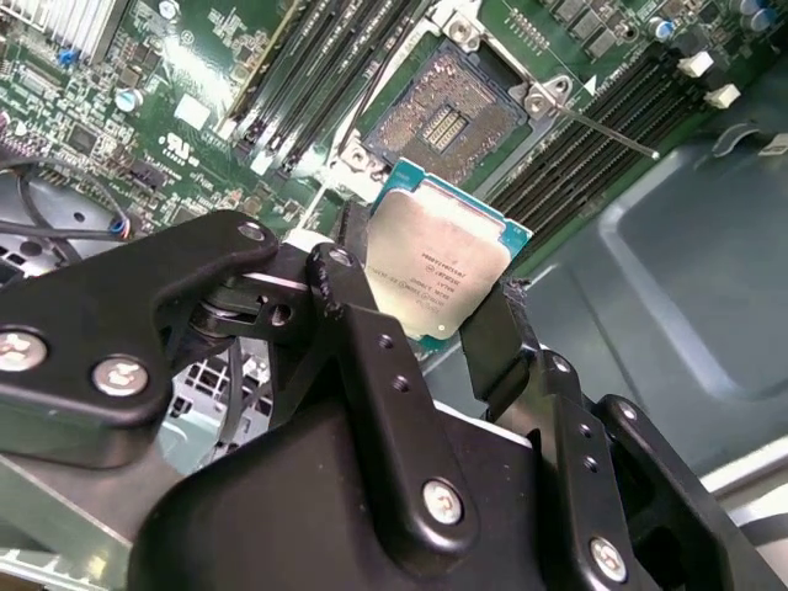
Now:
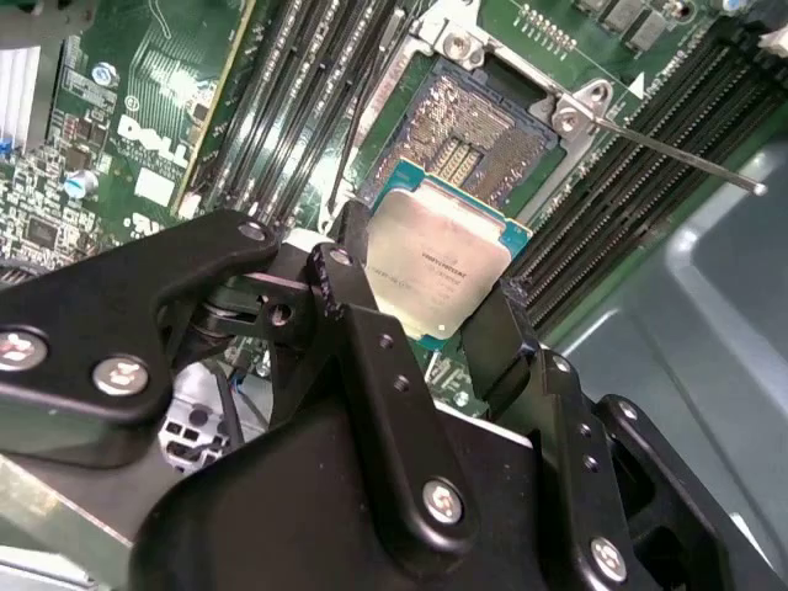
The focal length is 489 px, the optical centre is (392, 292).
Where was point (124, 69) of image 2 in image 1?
[187, 7]
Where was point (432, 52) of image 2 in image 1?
[440, 33]
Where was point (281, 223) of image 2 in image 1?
[297, 157]
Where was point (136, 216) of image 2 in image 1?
[170, 135]
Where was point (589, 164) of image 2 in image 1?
[548, 142]
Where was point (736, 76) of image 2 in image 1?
[662, 88]
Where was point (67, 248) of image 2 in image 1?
[102, 156]
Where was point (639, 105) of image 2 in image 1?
[590, 100]
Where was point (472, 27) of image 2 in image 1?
[473, 19]
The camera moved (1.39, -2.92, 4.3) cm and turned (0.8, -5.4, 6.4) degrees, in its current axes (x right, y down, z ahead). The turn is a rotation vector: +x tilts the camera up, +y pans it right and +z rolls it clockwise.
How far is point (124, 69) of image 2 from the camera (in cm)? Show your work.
Match in image 1: (187, 7)
Lens distortion: small
With the camera's turn undone = (187, 7) rotated by (-0.8, 5.4, -6.4) degrees = (212, 47)
Disparity in x = 212 − 124 = 88 px
Pixels from centre = 212 − 392 = -180 px
Depth = (focal length × move right − pixels from centre × move ahead) ÷ disparity = (489 × 1.39 − (-180) × 4.3) ÷ 88 = (679.71 − (-774)) ÷ 88 = 1453.71 ÷ 88 = 16.5 cm
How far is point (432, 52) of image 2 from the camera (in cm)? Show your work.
Match in image 1: (440, 33)
Lens distortion: small
With the camera's turn undone = (440, 33) rotated by (-0.8, 5.4, -6.4) degrees = (457, 33)
Disparity in x = 457 − 432 = 25 px
Pixels from centre = 457 − 392 = 65 px
Depth = (focal length × move right − pixels from centre × move ahead) ÷ disparity = (489 × 1.39 − 65 × 4.3) ÷ 25 = (679.71 − 279.5) ÷ 25 = 400.21 ÷ 25 = 16.0 cm
